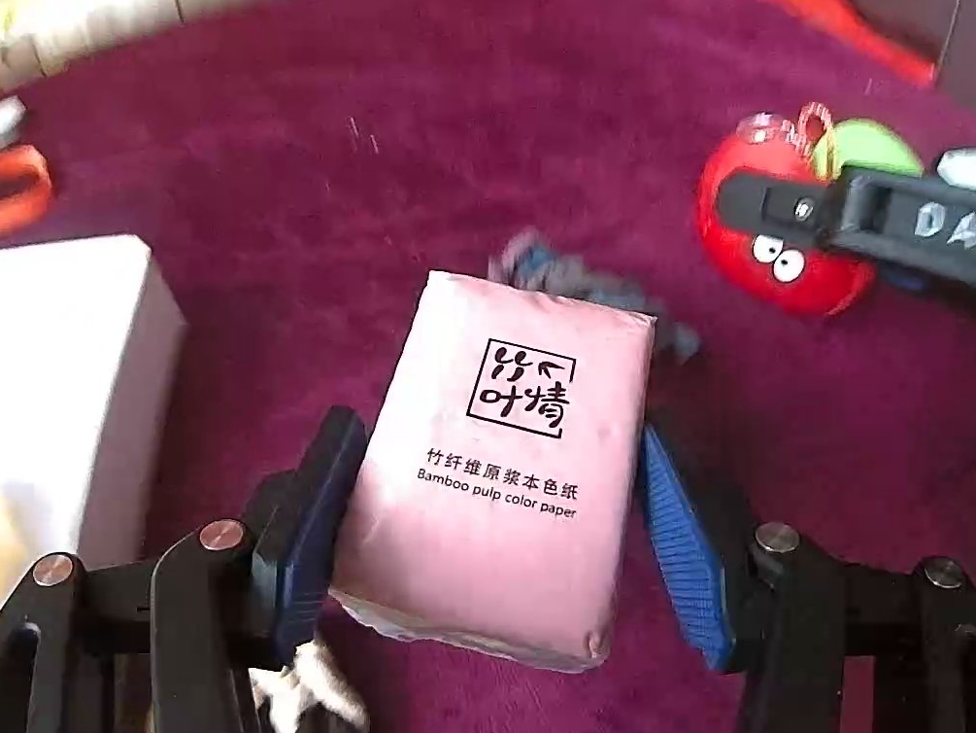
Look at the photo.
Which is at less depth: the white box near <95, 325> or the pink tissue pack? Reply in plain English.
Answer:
The pink tissue pack is the nearer one.
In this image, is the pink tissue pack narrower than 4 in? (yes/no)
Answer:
yes
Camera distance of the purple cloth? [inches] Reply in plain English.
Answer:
About 11.8 in.
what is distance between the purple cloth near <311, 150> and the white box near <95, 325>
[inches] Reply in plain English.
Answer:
6.5 in or so.
